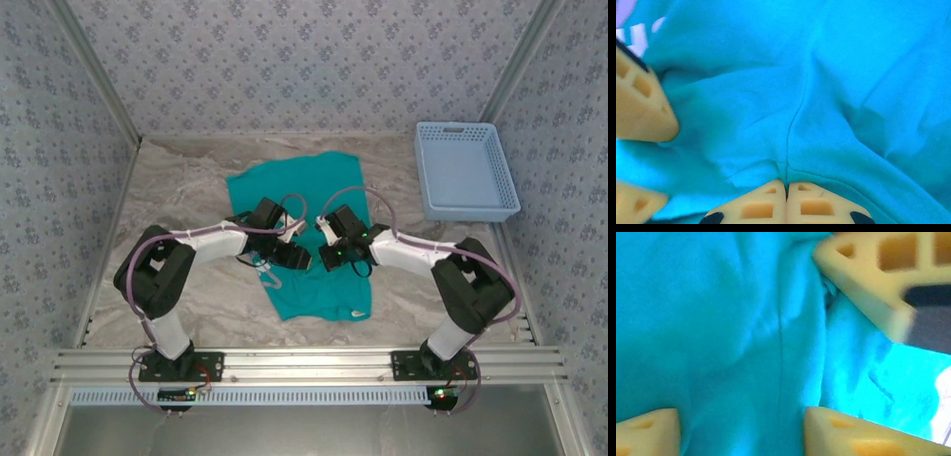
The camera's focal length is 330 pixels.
The t-shirt seen at (633, 253) is to the right of the end effector, true? Write 1 for yes and 0 for no.
0

